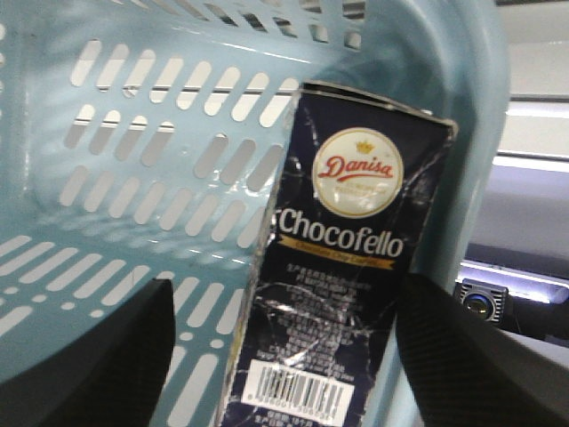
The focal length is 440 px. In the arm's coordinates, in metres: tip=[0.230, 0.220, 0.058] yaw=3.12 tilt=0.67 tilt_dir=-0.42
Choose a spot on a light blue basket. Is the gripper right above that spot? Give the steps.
Light blue basket: pixel (143, 129)
Going straight down, the gripper lands at: (290, 304)
Error right in the image ~ -0.173 m
Error up in the image ~ 0.051 m
Image right, in the arm's axes = (cos(yaw), sin(yaw)) = (cos(3.12), sin(3.12)) = (-1.000, 0.022)
Image up, in the arm's axes = (-sin(yaw), cos(yaw)) = (-0.022, -1.000)
Move = error right * image right + error up * image up = -0.173 * (-1.000, 0.022) + 0.051 * (-0.022, -1.000) = (0.172, -0.055) m
New position = tip + move = (0.230, 0.220) + (0.172, -0.055) = (0.402, 0.165) m
Distance to move = sqrt(0.172**2 + (-0.055)**2) = 0.181 m
Lined up (within 0.02 m)? 0.181 >= 0.02, so no
